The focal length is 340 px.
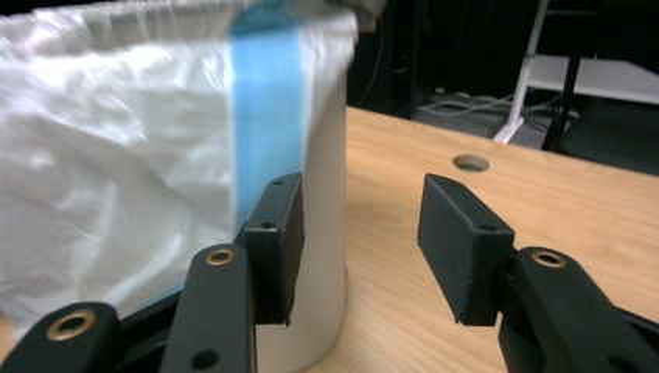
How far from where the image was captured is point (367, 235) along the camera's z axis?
1.251ft

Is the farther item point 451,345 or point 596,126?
point 596,126

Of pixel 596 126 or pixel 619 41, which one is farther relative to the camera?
pixel 619 41

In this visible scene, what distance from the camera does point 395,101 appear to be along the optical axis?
6.109ft

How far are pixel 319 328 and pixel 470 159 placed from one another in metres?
0.372

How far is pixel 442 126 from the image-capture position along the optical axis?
193.4 cm

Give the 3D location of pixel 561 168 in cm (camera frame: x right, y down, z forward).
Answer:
(32.1, -2.4, 46.2)

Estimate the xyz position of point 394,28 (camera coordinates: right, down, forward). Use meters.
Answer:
(0.314, -0.760, 1.625)

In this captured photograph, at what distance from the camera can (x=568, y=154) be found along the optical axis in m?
0.828

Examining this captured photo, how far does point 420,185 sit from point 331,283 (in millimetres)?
252

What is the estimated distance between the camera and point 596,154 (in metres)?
0.800

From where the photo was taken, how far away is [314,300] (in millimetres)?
231

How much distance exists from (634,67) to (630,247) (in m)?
1.758

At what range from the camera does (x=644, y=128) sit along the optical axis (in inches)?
35.03

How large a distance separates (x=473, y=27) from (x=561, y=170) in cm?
179.5

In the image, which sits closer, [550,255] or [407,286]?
[550,255]

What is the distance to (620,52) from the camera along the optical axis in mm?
1547

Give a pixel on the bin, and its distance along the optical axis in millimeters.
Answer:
(331, 193), 208 millimeters

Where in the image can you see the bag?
(117, 156)
